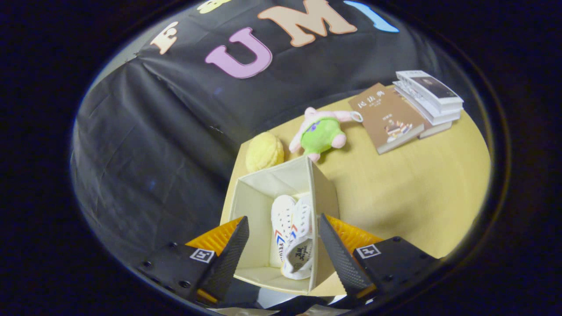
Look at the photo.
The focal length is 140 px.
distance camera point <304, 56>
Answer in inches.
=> I'd say 18.6 in.
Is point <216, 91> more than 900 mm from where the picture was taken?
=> No.
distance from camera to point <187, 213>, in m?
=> Around 0.567 m.
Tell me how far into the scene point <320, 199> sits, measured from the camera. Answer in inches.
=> It's 8.9 in away.
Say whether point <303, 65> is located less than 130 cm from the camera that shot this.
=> Yes.
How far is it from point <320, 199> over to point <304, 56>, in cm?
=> 67.6 cm or so.
